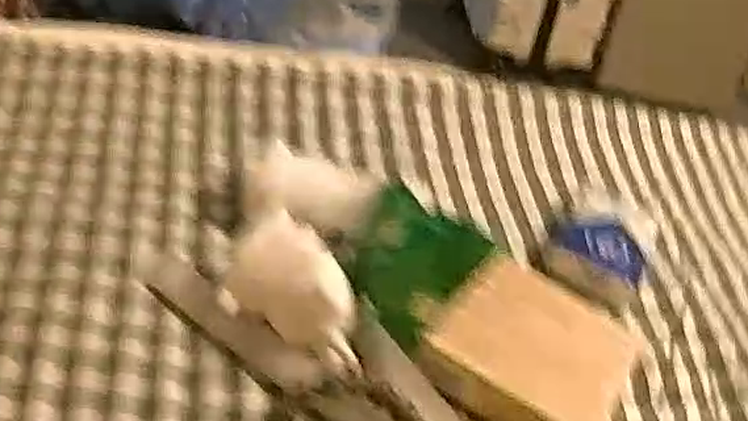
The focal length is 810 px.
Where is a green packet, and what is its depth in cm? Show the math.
Position in the image: (413, 257)
Edge pixels: (369, 305), (444, 215)
Span in the image = sqrt((444 - 369)^2 + (305 - 215)^2) = 117 px
True span ≈ 5.3 cm
Distance = focal length * true span / span in the image = 810 * 5.3 / 117 = 36.7 cm
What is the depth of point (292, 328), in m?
0.36
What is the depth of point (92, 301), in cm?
37.8
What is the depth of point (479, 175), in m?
0.47
